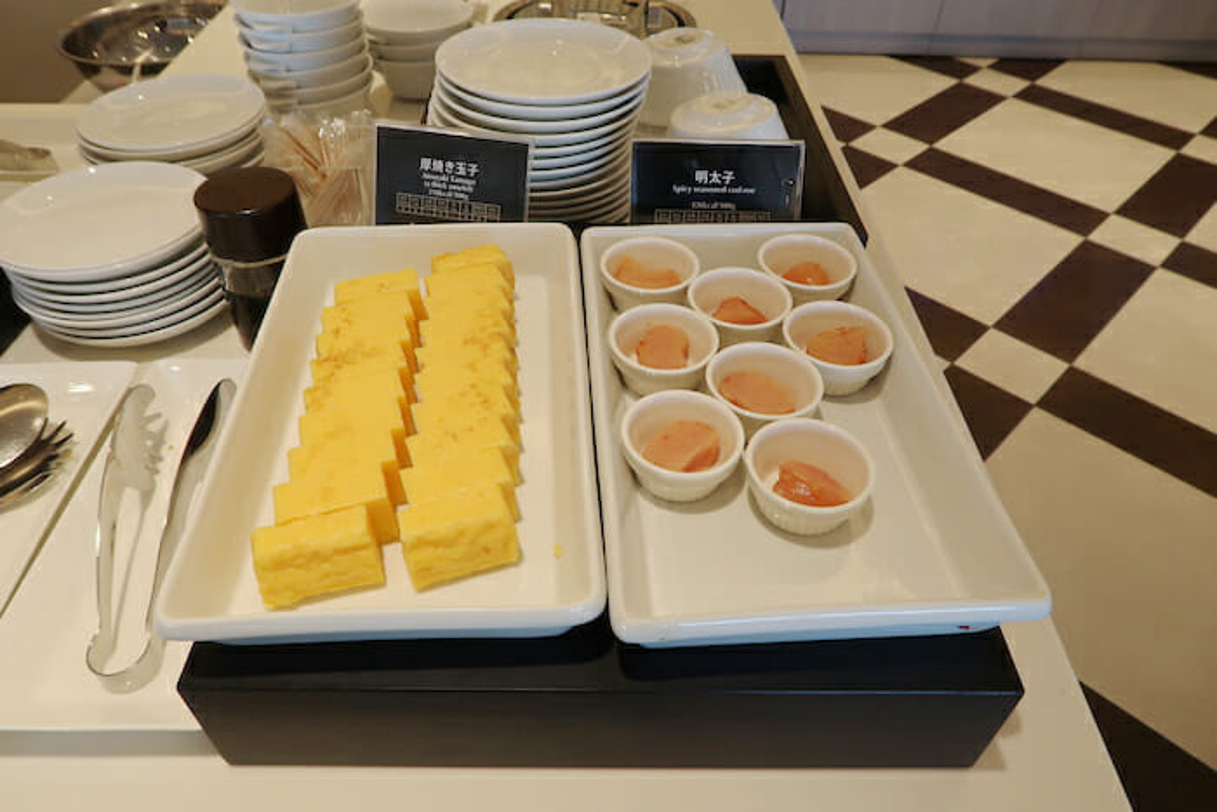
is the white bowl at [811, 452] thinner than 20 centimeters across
yes
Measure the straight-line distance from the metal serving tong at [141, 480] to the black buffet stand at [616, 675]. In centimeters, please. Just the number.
34.8
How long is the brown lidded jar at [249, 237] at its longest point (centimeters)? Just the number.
13.0
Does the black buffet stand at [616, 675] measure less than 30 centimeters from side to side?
no
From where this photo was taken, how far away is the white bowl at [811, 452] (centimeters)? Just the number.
67.1
